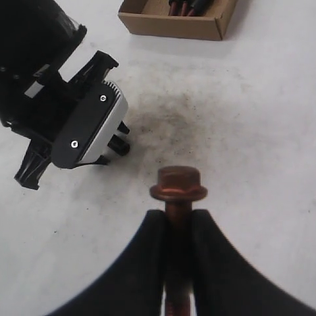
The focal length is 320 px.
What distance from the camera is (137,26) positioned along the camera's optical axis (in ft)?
1.53

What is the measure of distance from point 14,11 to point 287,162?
0.28 meters

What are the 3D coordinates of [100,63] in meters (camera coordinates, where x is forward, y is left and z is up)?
(0.340, 0.060, 0.099)

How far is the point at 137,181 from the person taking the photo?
0.39m

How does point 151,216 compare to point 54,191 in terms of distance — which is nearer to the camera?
point 151,216

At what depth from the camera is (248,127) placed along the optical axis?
366mm

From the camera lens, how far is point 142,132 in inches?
16.43

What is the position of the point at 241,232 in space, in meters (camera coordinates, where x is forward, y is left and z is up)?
(0.327, -0.084, -0.075)

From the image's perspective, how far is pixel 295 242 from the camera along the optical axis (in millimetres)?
305

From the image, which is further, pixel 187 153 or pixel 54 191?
pixel 54 191

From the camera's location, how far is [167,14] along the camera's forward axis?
18.88 inches

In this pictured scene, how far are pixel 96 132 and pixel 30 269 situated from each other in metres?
0.22

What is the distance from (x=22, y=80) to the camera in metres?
0.26

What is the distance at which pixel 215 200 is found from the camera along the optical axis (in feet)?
1.15

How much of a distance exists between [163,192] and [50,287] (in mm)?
329

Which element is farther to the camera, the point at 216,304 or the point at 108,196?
the point at 108,196

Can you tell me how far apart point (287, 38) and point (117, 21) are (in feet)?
0.88

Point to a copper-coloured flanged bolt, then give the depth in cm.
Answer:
[178, 185], 10.6 cm
